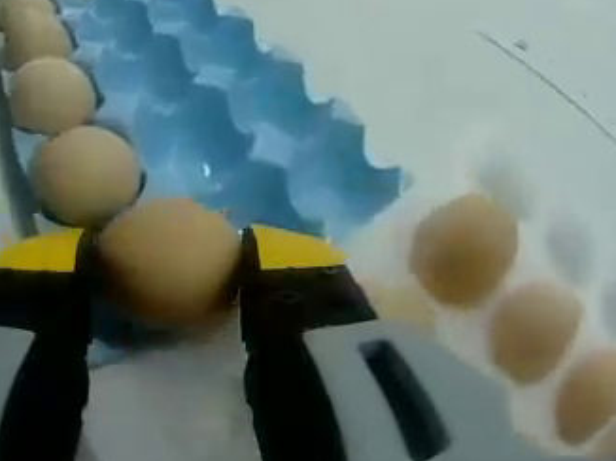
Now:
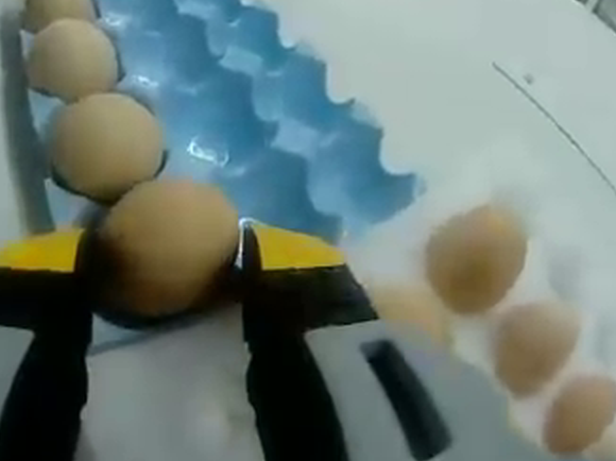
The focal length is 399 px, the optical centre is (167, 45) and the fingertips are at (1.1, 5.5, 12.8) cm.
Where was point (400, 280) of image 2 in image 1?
[386, 277]
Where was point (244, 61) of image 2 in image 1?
[217, 76]
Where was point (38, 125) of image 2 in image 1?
[24, 162]
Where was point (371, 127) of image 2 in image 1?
[352, 125]
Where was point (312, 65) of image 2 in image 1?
[289, 68]
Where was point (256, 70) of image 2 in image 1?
[229, 83]
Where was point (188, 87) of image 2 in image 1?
[164, 108]
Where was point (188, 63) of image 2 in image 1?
[164, 82]
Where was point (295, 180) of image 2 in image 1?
[275, 189]
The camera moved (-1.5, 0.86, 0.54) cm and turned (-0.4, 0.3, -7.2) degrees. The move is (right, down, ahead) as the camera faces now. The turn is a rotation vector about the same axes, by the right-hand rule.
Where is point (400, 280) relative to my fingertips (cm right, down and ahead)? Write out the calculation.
In image 1: (386, 277)
Lens distortion: too large to triangulate
Estimated depth ≈ 10.2 cm
Right of the camera ≈ 8.0 cm
Down from the camera ≈ 8.1 cm
From the fingertips = (right, down, depth) - fingertips = (8.0, 8.1, 10.2) - (1.1, 5.5, 12.8) = (6.9, 2.6, -2.6) cm
Between the fingers? no
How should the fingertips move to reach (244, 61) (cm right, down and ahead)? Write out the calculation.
In image 1: (217, 76)
Lens distortion: small
With the camera's turn undone = (217, 76) rotated by (0.4, -0.3, 7.2) degrees = (211, 79)
Parallax in x = 211 - 244 = -33 px
Pixels from centre = 211 - 167 = 44 px
Depth = (focal length · move right - pixels from centre · move ahead) / parallax = (399 · (-1.5) - 44 · 0.54) / (-33) = (-598.5 - 23.76) / (-33) = -622.26 / (-33) = 18.9 cm
Right of the camera = (x - centre x) · depth / focal length = (244 - 167) · 18.9 / 399 = 3.6 cm
Down from the camera = (y - centre y) · depth / focal length = (61 - 45) · 18.9 / 399 = 0.8 cm
From the fingertips = (right, down, depth) - fingertips = (3.6, 0.8, 18.9) - (1.1, 5.5, 12.8) = (2.5, -4.7, 6.1) cm
Between the fingers? no
